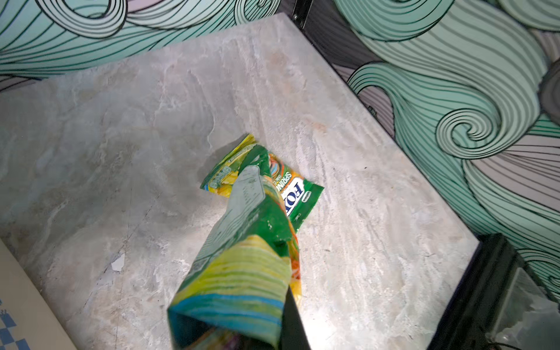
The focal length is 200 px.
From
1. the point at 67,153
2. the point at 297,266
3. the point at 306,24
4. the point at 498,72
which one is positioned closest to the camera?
the point at 297,266

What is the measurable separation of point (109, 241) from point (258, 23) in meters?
0.529

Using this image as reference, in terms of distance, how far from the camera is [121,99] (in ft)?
1.123

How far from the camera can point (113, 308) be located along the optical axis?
0.247m

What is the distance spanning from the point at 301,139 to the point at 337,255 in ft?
0.712

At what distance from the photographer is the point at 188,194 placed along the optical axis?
0.315 m

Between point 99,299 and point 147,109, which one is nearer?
point 99,299

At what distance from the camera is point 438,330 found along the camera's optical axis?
0.343m

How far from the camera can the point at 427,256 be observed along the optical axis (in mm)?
386

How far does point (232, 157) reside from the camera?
0.318 metres

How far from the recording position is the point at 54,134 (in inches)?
11.76

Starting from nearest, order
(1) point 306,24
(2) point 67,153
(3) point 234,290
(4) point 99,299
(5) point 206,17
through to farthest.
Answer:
(3) point 234,290 → (4) point 99,299 → (2) point 67,153 → (5) point 206,17 → (1) point 306,24

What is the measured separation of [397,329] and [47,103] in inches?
26.03

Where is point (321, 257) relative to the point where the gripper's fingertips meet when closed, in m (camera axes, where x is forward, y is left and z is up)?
(0.239, -0.078, -0.072)

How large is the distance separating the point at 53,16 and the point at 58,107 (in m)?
0.123

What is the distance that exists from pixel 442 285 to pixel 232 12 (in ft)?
2.298

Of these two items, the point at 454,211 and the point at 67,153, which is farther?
the point at 454,211

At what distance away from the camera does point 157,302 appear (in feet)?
0.853

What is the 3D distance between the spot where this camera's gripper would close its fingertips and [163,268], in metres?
0.246

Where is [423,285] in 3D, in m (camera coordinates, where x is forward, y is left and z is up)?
(0.364, -0.274, -0.182)

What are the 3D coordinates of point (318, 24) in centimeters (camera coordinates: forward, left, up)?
(55.6, -12.2, 41.0)

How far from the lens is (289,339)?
2.42 inches

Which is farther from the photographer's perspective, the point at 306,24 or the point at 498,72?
the point at 306,24

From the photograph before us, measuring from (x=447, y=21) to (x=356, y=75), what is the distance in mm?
203

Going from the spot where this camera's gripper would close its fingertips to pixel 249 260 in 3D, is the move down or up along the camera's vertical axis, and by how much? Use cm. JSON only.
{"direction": "up", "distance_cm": 2.2}

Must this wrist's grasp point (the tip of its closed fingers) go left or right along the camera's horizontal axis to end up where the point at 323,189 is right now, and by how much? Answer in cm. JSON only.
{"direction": "right", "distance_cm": 9.2}

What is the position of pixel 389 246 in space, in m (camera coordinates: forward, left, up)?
(0.373, -0.216, -0.119)
